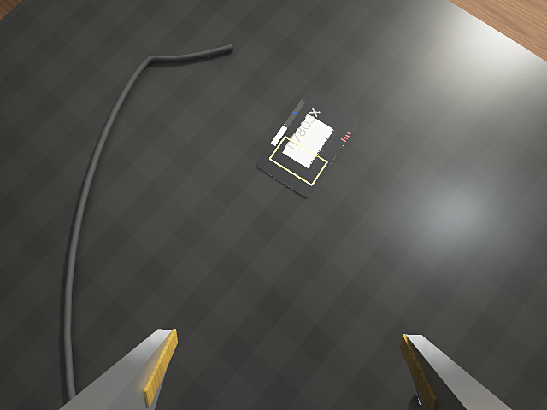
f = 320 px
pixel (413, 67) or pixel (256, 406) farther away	pixel (413, 67)
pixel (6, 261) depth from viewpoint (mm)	269
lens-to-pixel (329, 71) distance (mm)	292
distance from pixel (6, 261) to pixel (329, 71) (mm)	326
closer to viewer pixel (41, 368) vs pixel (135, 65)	pixel (41, 368)
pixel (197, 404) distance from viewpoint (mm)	242
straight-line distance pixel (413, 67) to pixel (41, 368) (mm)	402
